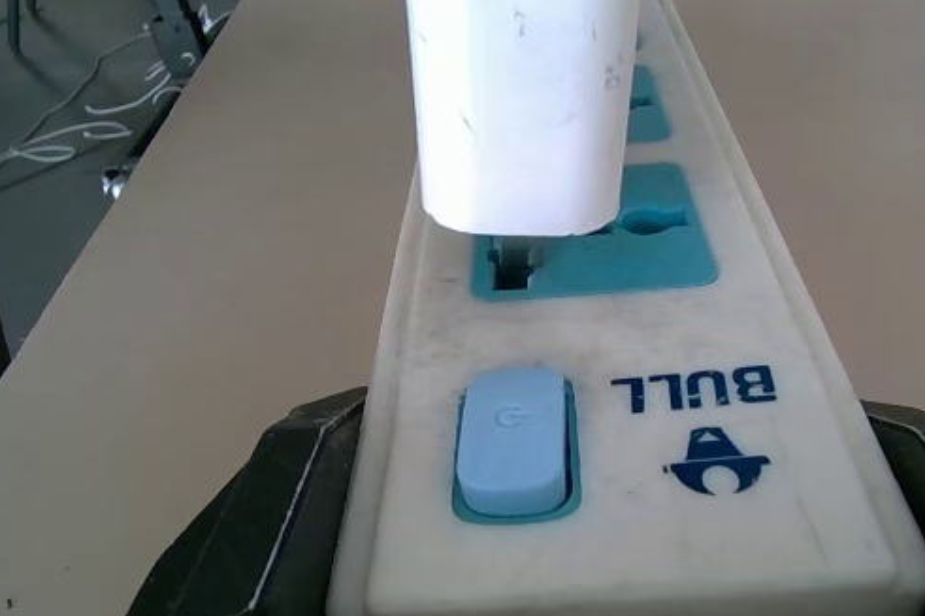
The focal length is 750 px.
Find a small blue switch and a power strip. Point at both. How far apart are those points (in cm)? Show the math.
Small blue switch: pixel (511, 451), depth: about 7.2 cm
Power strip: pixel (737, 558), depth: about 6.6 cm
Gap in the image plane: about 2.2 cm
Depth gap = 7.2 - 6.6 = 0.6 cm
Total distance = sqrt(gap in the image plane^2 + depth gap^2) = sqrt(2.2^2 + 0.6^2) = 2.3 cm
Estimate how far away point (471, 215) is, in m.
0.086
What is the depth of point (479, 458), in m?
0.072
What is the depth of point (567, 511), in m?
0.071
